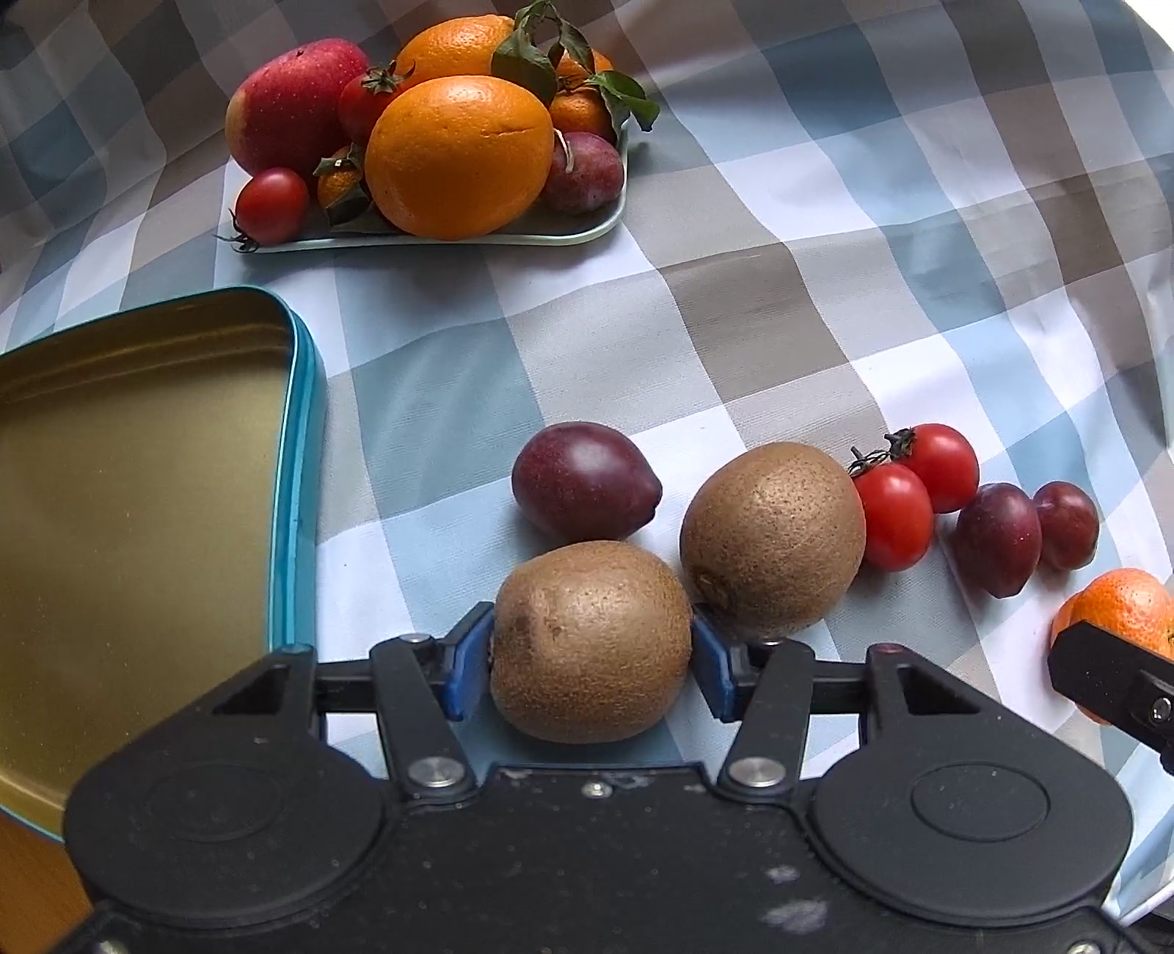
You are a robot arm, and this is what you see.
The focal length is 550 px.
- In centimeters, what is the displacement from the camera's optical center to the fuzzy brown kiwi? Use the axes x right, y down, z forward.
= [-0.2, 3.6, 12.0]
